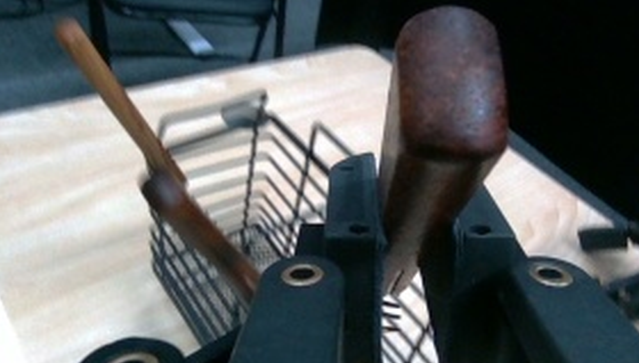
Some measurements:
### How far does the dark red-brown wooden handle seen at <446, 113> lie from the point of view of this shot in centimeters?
About 5.7 cm

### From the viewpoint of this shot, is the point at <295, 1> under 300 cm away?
Yep

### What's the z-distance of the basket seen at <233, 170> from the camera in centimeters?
About 45.1 cm

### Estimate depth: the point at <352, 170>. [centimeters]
About 10.4 cm

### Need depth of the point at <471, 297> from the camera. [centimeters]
About 7.8 cm

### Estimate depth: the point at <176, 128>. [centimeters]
About 48.1 cm

